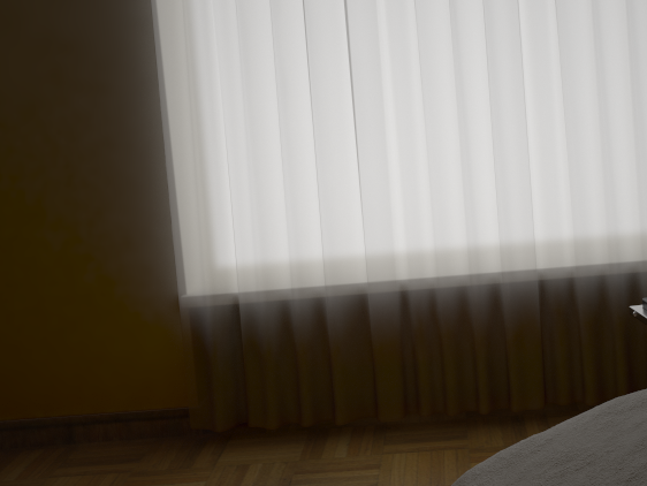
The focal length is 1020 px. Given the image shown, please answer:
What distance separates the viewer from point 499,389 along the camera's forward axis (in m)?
3.34

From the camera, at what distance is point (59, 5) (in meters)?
3.34

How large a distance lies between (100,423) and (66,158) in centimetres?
90

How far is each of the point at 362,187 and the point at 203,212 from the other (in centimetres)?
52

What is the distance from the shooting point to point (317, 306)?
3.35m

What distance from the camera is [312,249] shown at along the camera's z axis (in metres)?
3.32

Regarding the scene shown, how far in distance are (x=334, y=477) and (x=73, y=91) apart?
1498mm

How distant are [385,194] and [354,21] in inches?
21.8

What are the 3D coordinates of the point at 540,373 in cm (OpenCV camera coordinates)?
(70, 42, 327)

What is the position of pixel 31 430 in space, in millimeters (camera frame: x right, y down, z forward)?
(-982, 625, 3600)

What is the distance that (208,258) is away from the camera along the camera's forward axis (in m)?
3.32

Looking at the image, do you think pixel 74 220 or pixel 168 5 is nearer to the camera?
pixel 168 5

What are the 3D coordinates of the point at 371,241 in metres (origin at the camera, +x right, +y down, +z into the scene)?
(0.15, -0.01, 3.25)

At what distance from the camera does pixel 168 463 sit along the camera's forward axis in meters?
3.31

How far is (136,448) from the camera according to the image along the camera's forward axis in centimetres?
348

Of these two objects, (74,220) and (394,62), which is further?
(74,220)

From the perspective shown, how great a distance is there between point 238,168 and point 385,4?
2.31 ft

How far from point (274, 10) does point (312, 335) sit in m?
1.05

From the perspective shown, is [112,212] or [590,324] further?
[112,212]

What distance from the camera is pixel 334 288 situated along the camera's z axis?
3.29 meters

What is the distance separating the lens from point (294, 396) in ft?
11.2
